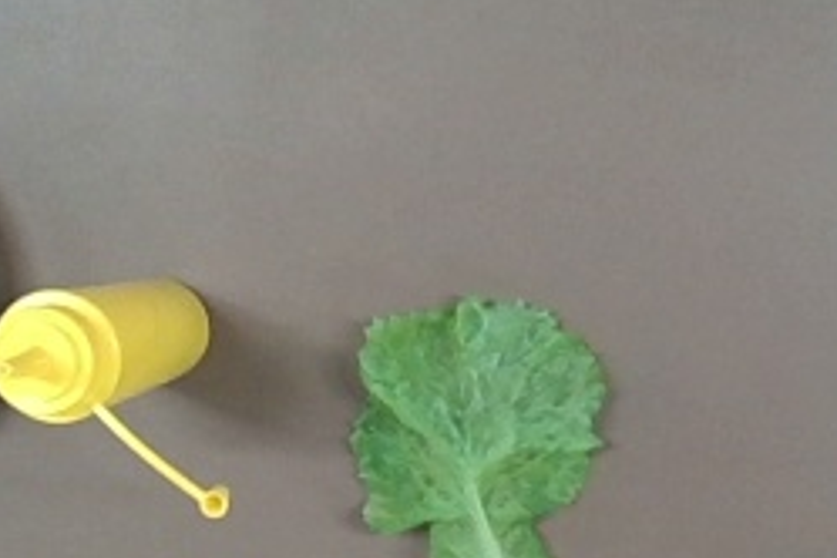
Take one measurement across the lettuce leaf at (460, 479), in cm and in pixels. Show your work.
Actual span: about 10.3 cm
Endpoints: (357, 466), (577, 494)
Span in the image = sqrt((577 - 357)^2 + (494 - 466)^2) = 222 px
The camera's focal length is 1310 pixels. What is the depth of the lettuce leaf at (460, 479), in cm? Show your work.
Distance from the camera = focal length * actual span / span in the image = 1310 * 10.3 / 222 = 60.8 cm
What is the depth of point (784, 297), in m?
0.591
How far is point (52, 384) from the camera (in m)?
0.464
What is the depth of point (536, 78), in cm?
58.1
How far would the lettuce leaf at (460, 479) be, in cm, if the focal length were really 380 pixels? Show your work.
Distance from the camera = focal length * actual span / span in the image = 380 * 10.3 / 222 = 17.6 cm
